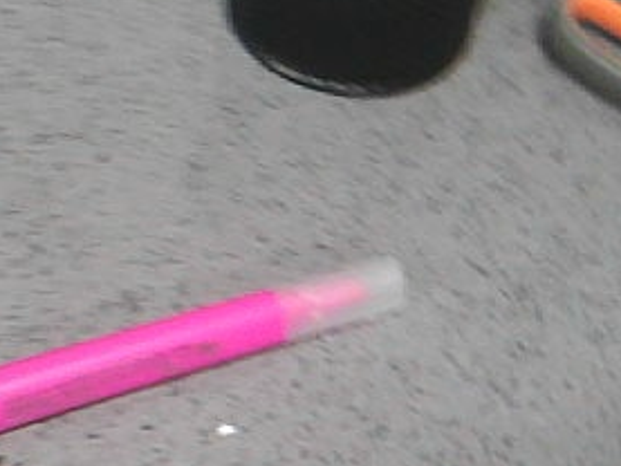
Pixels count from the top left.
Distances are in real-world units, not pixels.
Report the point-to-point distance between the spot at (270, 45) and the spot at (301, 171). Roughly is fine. 5 centimetres.
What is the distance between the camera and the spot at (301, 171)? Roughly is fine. 32 centimetres.
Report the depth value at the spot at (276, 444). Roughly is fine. 27 centimetres.
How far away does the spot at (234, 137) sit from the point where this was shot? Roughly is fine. 33 centimetres.
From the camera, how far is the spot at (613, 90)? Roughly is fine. 36 centimetres.
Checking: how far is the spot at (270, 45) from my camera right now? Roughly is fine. 34 centimetres.
